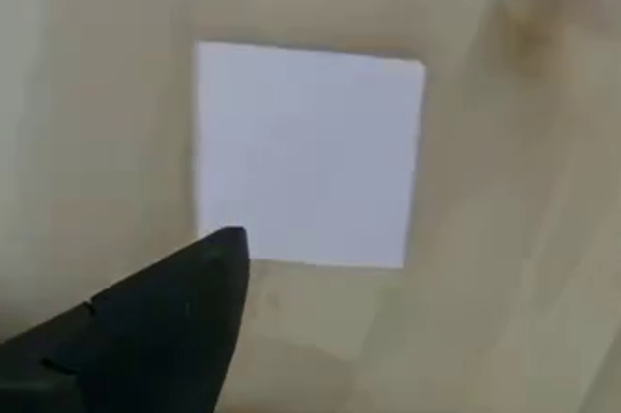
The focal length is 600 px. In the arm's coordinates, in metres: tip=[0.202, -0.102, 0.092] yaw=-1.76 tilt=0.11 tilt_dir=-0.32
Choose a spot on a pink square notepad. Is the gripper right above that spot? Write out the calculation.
Pink square notepad: at (307, 156)
Spot straight below the gripper: (406, 138)
Gap right in the picture ≈ -0.035 m
Gap up in the picture ≈ -0.007 m
Picture right, in the arm's axes = (cos(yaw), sin(yaw)) = (cos(-1.76), sin(-1.76)) = (-0.188, -0.982)
Picture up, in the arm's axes = (-sin(yaw), cos(yaw)) = (0.982, -0.188)
Move = gap right × picture right + gap up × picture up = -0.035 × (-0.188, -0.982) + (-0.007) × (0.982, -0.188) = (0.000, 0.036) m
Target = tip + move = (0.202, -0.102) + (0.000, 0.036) = (0.202, -0.066) m
Length of the move = √(0.000² + 0.036²) = 0.036 m
Lined up (within 0.02 m)? 0.036 ≥ 0.02, so no
